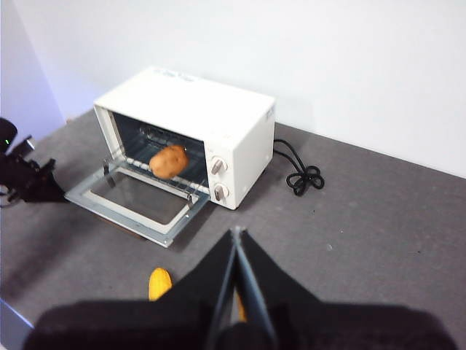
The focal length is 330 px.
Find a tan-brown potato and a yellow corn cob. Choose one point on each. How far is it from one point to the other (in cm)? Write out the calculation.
Tan-brown potato: at (168, 160), depth ≈ 69.2 cm
Yellow corn cob: at (160, 284), depth ≈ 59.5 cm
Offset in the image plane ≈ 22.7 cm
Depth offset = 69.2 - 59.5 = 9.7 cm
Total distance = √(offset in the image plane² + depth offset²) = √(22.7² + 9.7²) = 24.7 cm
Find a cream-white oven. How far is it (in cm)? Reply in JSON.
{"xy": [218, 117], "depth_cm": 67.6}
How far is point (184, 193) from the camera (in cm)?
75.9
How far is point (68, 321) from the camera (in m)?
0.05
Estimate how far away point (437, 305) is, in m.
0.59
